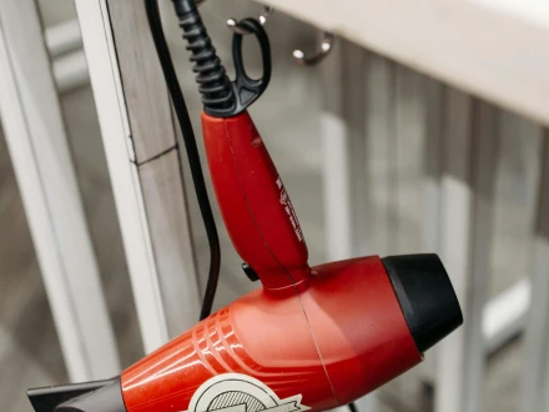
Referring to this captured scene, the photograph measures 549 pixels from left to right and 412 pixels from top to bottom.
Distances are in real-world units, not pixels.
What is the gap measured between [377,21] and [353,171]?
2.29 ft

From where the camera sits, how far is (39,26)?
27.2 inches

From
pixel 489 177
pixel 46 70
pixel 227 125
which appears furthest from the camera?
pixel 489 177

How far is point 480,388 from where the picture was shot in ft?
3.31

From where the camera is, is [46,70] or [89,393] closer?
[89,393]

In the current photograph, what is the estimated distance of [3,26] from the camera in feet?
2.20

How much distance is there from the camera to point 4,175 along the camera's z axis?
73.5 inches

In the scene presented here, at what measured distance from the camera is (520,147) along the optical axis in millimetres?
1679

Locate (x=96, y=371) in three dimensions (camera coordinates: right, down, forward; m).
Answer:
(-0.18, 0.16, 0.84)

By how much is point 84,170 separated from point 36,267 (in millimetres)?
295

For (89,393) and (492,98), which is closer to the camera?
(492,98)

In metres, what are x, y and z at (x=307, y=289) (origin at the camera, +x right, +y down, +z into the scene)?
(0.02, 0.05, 0.51)

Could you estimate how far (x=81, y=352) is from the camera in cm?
82

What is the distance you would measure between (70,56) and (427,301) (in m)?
1.76

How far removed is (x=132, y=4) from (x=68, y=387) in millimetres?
259

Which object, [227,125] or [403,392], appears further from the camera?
[403,392]

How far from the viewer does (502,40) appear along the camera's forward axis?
30 centimetres

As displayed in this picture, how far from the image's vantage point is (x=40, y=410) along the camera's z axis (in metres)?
0.56

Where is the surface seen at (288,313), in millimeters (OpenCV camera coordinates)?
(9, 66, 504)

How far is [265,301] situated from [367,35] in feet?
0.73

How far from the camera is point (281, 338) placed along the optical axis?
499 millimetres

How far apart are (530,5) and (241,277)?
45.2 inches

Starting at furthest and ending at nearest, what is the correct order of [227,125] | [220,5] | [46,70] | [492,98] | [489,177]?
1. [220,5]
2. [489,177]
3. [46,70]
4. [227,125]
5. [492,98]
